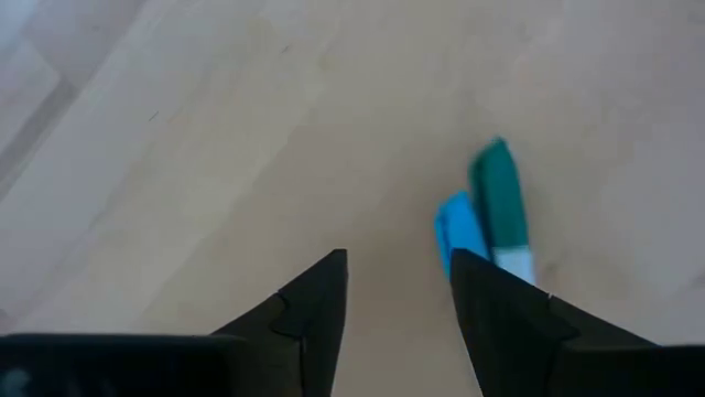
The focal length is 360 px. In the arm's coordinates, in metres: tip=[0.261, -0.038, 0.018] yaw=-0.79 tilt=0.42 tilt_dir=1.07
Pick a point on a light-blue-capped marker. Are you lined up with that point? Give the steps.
Light-blue-capped marker: at (457, 225)
Going straight down, the gripper lands at: (392, 255)
Gap right in the picture ~ 0.023 m
Gap up in the picture ~ 0.012 m
Picture right, in the arm's axes = (cos(yaw), sin(yaw)) = (cos(-0.79), sin(-0.79)) = (0.704, -0.710)
Picture up, in the arm's axes = (-sin(yaw), cos(yaw)) = (0.710, 0.704)
Move = gap right * picture right + gap up * picture up = 0.023 * (0.704, -0.710) + 0.012 * (0.710, 0.704) = (0.025, -0.008) m
New position = tip + move = (0.261, -0.038) + (0.025, -0.008) = (0.286, -0.046) m
Length of the move = sqrt(0.025**2 + (-0.008)**2) = 0.026 m
Lined up (within 0.02 m)? 0.026 >= 0.02, so no
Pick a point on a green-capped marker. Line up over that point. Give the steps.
Green-capped marker: at (498, 204)
Going straight down, the gripper lands at: (392, 255)
Gap right in the picture ~ 0.037 m
Gap up in the picture ~ 0.019 m
Picture right, in the arm's axes = (cos(yaw), sin(yaw)) = (cos(-0.79), sin(-0.79)) = (0.704, -0.710)
Picture up, in the arm's axes = (-sin(yaw), cos(yaw)) = (0.710, 0.704)
Move = gap right * picture right + gap up * picture up = 0.037 * (0.704, -0.710) + 0.019 * (0.710, 0.704) = (0.040, -0.013) m
New position = tip + move = (0.261, -0.038) + (0.040, -0.013) = (0.301, -0.051) m
Length of the move = sqrt(0.040**2 + (-0.013)**2) = 0.042 m
Lined up to begin with (within 0.02 m)? 0.042 >= 0.02, so no
